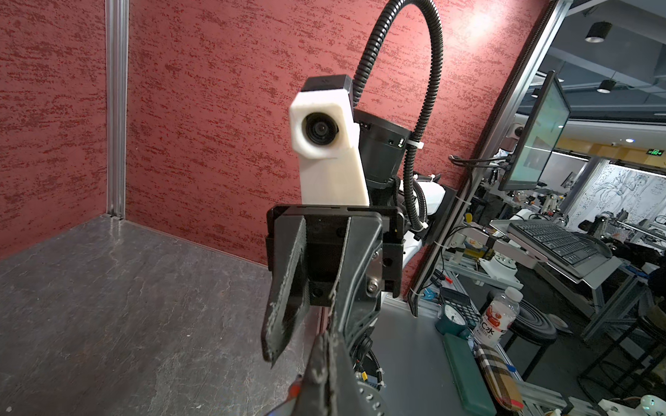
far object the surface at (314, 89) vs the surface at (173, 30) - The surface at (173, 30).
far object the surface at (298, 296) vs the surface at (553, 137) - The surface at (553, 137).
far object the surface at (386, 65) vs the surface at (393, 284) - The surface at (386, 65).
the surface at (142, 31) depth estimate - 642mm.
the surface at (298, 296) / the surface at (314, 89) distance - 115mm.
